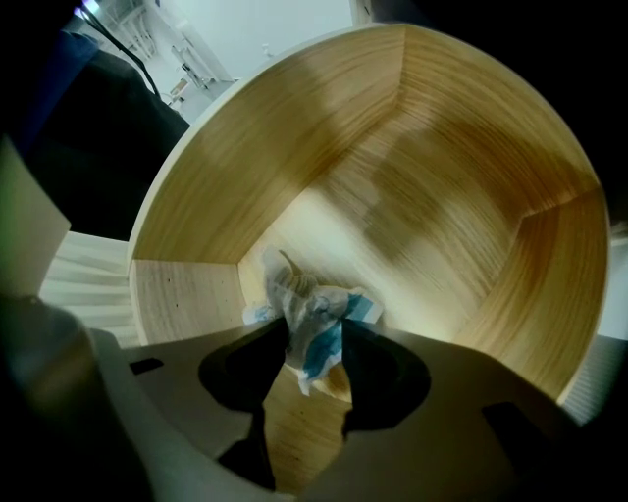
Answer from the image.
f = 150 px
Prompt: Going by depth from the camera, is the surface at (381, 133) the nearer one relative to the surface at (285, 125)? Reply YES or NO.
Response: NO

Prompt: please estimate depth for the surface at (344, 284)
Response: approximately 12.0 centimeters

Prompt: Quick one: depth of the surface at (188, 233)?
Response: approximately 8.2 centimeters

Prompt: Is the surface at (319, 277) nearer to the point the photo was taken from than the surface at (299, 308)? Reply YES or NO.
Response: NO

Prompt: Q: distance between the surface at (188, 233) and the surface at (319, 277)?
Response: approximately 10.5 centimeters

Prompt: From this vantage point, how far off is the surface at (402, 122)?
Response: approximately 12.1 centimeters

